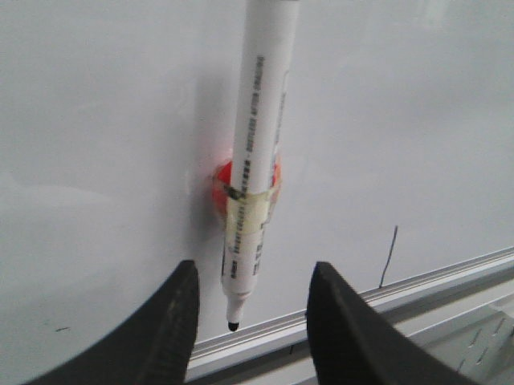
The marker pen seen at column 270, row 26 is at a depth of 0.11 m.
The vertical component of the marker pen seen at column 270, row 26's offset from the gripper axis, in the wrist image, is 0.07 m up.
